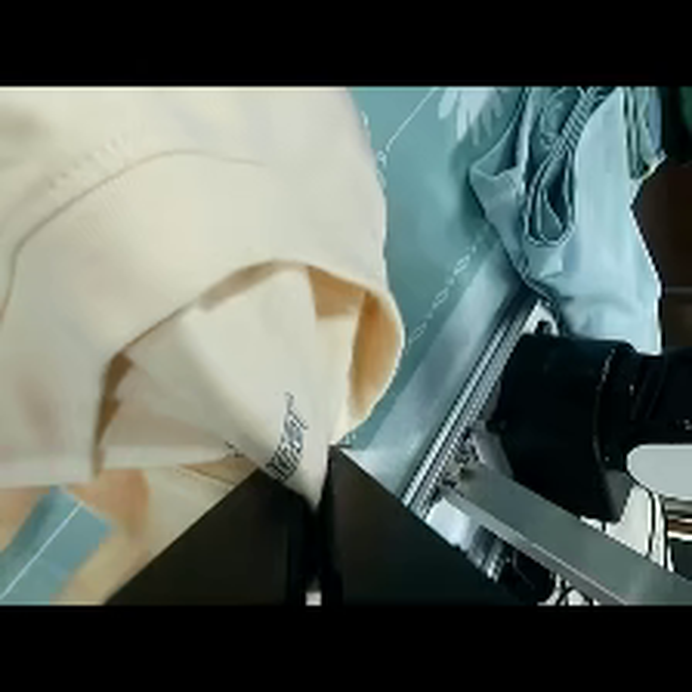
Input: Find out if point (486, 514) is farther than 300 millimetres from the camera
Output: Yes
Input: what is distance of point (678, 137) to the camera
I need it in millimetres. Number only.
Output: 756
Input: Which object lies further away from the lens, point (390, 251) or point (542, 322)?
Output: point (542, 322)
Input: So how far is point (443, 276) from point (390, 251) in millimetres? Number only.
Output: 64
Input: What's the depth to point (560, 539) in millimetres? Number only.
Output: 417
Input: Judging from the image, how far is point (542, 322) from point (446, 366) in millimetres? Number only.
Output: 113
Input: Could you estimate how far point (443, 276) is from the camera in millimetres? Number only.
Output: 479
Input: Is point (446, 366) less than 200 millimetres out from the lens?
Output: No
